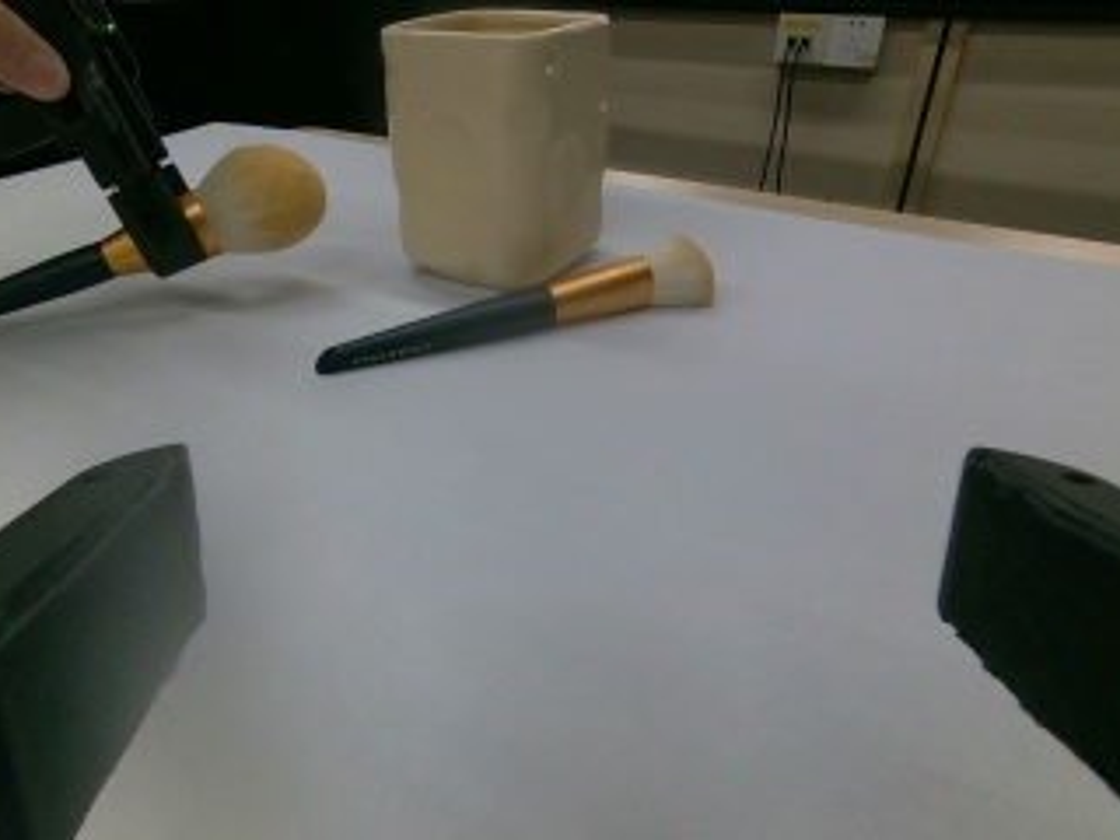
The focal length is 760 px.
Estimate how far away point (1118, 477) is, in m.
0.225
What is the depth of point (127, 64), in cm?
31.8
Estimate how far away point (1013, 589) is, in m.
0.080
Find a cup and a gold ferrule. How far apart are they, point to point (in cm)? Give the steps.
Cup: pixel (498, 71), depth ~ 29.2 cm
Gold ferrule: pixel (610, 288), depth ~ 31.9 cm
Offset in the image plane ~ 9.2 cm
Depth offset = 31.9 - 29.2 = 2.7 cm
Straight-line distance = sqrt(offset in the image plane**2 + depth offset**2) = sqrt(9.2**2 + 2.7**2) = 9.6 cm
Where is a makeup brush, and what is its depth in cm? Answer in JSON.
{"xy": [663, 278], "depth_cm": 32.3}
